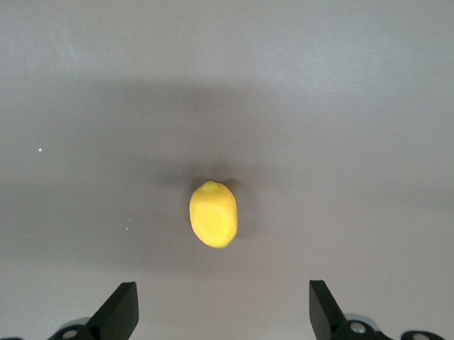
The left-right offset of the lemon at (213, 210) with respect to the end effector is 2.3 cm left.
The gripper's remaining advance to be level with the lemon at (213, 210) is 19.6 cm.
